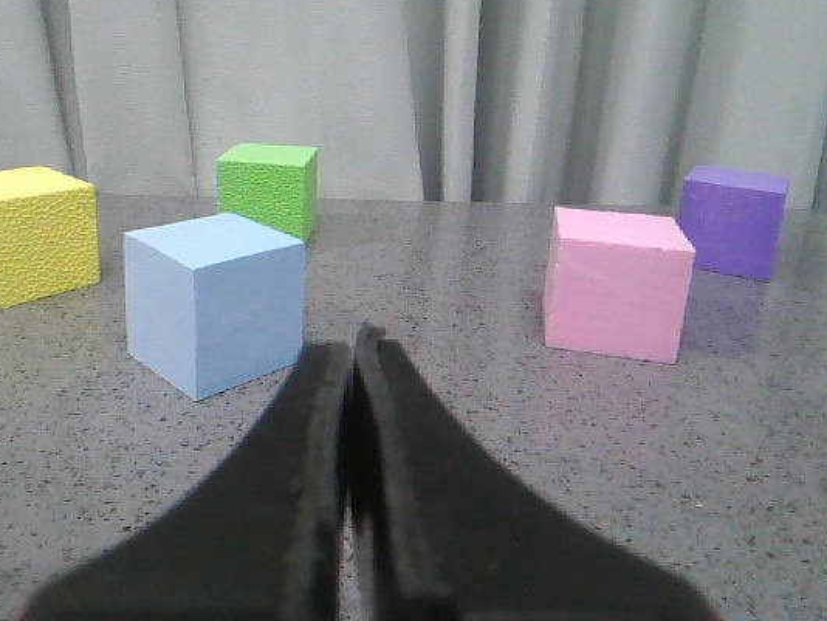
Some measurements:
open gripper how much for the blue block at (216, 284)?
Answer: Around 8.3 centimeters across.
